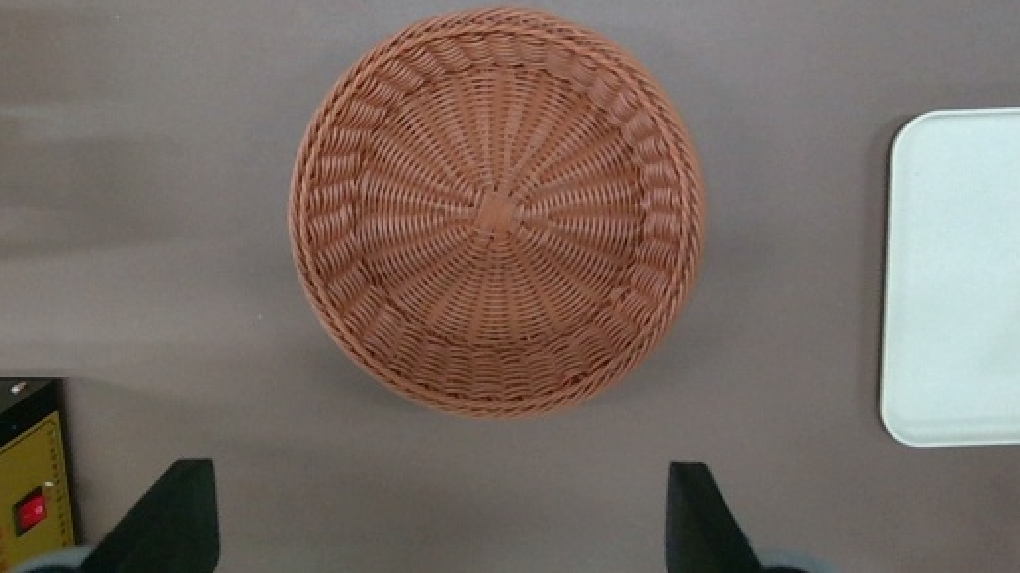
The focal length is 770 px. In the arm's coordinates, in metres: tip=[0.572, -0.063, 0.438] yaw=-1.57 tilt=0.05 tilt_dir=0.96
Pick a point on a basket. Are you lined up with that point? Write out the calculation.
Basket: at (497, 206)
Going straight down, the gripper lands at: (510, 220)
Offset right in the image ≈ -0.010 m
Offset up in the image ≈ 0.011 m
Image right, in the arm's axes = (cos(yaw), sin(yaw)) = (cos(-1.57), sin(-1.57)) = (0.001, -1.000)
Image up, in the arm's axes = (-sin(yaw), cos(yaw)) = (1.000, 0.001)
Move = offset right × image right + offset up × image up = -0.010 × (0.001, -1.000) + 0.011 × (1.000, 0.001) = (0.011, 0.010) m
Goal = tip + move = (0.572, -0.063) + (0.011, 0.010) = (0.583, -0.053) m
Length of the move = √(0.011² + 0.010²) = 0.015 m
Lined up (within 0.02 m)? 0.015 < 0.02, so yes
